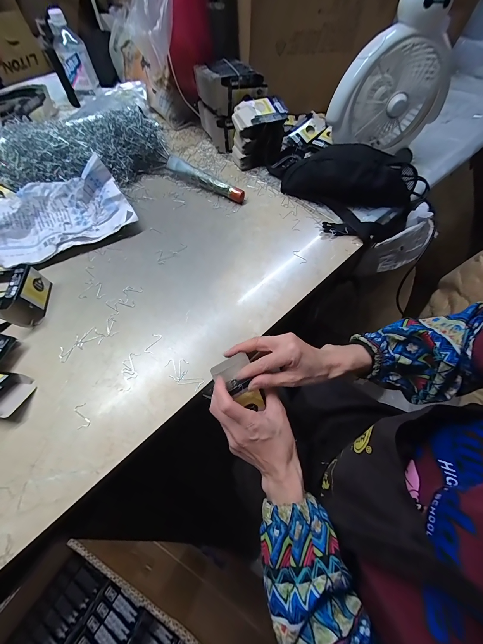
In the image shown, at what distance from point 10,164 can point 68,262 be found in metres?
0.270

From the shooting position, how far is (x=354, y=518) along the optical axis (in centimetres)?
27.5

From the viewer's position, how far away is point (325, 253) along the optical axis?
0.494m

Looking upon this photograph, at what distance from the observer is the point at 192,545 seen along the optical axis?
0.510 m

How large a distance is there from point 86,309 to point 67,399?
156 millimetres

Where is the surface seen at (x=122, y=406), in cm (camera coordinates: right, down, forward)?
(-17.5, 12.4, 35.4)

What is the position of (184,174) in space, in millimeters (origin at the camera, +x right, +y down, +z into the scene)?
(-134, -350, 570)

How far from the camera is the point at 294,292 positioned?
44.9cm

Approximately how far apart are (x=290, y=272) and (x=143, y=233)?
31.8 cm

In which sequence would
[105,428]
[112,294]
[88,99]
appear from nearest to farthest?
1. [105,428]
2. [112,294]
3. [88,99]

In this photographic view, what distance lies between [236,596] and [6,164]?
97.1 centimetres

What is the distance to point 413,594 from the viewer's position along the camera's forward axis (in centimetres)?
18.3

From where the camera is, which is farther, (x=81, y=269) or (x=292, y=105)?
(x=292, y=105)

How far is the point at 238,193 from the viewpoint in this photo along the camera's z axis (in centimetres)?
54.5

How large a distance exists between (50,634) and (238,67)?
1103mm

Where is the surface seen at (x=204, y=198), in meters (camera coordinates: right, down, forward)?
(-0.087, -0.289, 0.564)

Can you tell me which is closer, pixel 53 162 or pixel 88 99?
pixel 53 162

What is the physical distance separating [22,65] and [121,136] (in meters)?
1.919

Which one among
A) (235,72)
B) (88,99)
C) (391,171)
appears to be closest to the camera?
(391,171)

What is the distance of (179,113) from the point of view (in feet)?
2.265

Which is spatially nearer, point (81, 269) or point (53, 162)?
point (81, 269)

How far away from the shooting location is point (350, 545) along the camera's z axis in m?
0.259

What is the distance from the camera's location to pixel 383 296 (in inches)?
27.67
